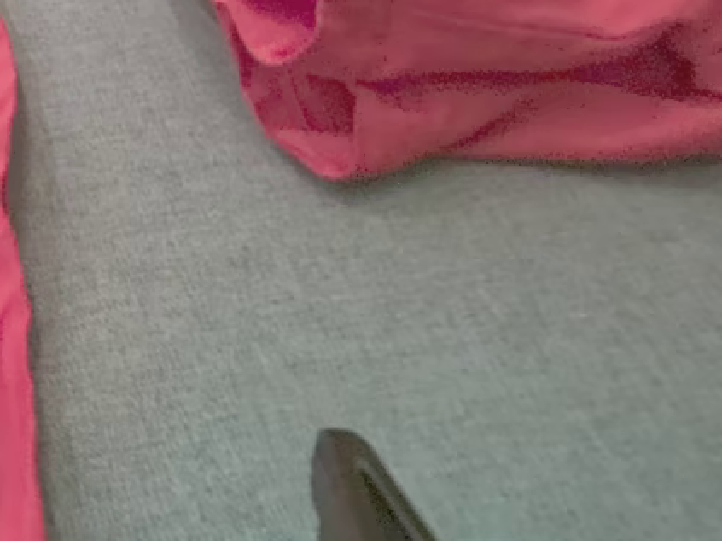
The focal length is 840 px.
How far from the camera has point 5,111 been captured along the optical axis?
188 mm

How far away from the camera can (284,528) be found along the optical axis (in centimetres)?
13.8

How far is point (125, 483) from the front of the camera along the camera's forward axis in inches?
5.42

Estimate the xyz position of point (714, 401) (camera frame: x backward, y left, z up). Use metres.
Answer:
(-0.171, -0.062, -0.025)

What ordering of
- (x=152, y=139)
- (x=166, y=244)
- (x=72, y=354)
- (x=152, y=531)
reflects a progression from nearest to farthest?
(x=152, y=531) < (x=72, y=354) < (x=166, y=244) < (x=152, y=139)

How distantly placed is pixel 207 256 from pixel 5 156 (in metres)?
0.05

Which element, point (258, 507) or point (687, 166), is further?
point (687, 166)

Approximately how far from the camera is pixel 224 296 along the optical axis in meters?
0.17

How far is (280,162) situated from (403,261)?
0.04m

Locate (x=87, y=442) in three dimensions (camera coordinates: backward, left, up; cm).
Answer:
(-14.2, 4.7, -3.0)

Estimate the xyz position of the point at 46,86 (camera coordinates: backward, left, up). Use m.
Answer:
(-0.211, 0.079, 0.048)

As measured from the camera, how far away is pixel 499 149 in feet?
0.67

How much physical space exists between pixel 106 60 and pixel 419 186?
8.9 cm

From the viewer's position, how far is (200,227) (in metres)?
0.18

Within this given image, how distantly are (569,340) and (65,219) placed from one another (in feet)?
0.34

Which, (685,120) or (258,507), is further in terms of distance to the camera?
(685,120)

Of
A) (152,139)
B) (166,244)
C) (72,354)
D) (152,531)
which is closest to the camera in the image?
(152,531)

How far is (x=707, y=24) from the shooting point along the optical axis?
0.21 metres

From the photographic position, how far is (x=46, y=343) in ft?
0.51

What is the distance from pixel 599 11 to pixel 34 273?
0.13 m

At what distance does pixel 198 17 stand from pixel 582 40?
0.328ft

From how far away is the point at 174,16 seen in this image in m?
0.24

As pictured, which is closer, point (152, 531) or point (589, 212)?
point (152, 531)
